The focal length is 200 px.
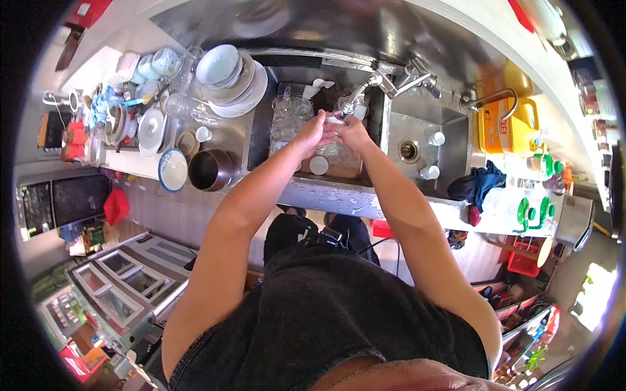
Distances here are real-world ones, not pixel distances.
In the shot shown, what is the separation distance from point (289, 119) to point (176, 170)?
47.9 centimetres

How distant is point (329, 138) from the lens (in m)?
0.56

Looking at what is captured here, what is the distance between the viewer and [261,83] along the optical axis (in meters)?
0.55

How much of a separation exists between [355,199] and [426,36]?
1.875 ft

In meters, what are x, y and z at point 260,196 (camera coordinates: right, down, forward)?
(-0.106, 0.010, 0.351)

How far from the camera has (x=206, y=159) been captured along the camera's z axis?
0.49 meters

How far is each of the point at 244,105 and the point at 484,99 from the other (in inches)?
34.42

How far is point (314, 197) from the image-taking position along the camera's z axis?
61.5 centimetres

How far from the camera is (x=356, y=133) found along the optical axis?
0.47 meters

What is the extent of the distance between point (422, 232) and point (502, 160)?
0.74 meters

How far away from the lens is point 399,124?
788mm

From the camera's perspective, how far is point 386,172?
16.01 inches

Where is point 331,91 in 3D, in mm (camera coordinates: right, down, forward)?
(49, -391, 724)

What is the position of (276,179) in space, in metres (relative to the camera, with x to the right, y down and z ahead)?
(-0.083, -0.023, 0.384)

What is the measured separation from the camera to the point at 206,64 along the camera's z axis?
0.38 meters

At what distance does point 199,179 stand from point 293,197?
29.3cm

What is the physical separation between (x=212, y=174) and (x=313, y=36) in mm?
664

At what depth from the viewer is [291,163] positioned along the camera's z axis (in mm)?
424
